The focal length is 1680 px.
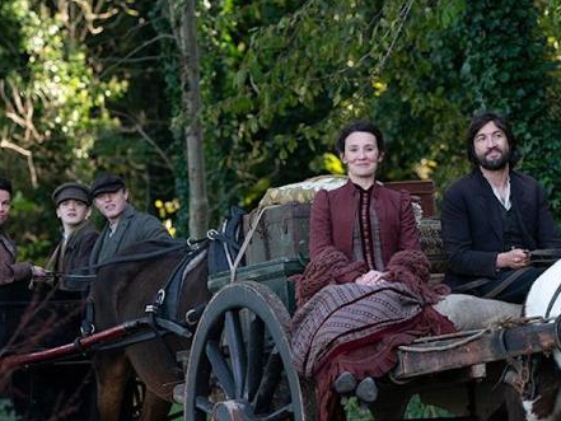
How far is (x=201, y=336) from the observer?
8.59m

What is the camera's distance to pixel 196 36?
1647 centimetres

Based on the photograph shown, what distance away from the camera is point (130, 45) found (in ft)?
82.4

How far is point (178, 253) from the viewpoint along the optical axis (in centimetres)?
1019

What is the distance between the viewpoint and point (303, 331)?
7.76m

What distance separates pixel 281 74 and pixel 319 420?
7208 millimetres

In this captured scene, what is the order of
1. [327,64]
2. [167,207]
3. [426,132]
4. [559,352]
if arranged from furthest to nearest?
[167,207], [426,132], [327,64], [559,352]

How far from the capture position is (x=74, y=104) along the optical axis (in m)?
23.8

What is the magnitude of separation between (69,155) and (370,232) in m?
16.9

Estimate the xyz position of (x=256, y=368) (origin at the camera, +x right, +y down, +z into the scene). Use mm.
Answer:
(-119, 778, 8277)

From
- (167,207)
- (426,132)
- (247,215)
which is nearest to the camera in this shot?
(247,215)

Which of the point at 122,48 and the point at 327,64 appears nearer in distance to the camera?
the point at 327,64

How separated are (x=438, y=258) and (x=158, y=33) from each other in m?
13.9

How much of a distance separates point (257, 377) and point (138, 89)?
17.1m

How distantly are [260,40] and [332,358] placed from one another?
7066mm

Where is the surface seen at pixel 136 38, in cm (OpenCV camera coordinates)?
(-214, -255, 2520)

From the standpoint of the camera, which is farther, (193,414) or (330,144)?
(330,144)

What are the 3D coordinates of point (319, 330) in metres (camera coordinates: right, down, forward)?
(0.18, 0.55, 7.66)

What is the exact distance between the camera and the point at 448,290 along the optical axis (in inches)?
318

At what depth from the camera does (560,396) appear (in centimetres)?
787

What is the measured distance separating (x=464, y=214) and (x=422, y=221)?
1.29 feet

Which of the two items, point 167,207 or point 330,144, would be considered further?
point 167,207

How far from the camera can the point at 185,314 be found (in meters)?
9.68
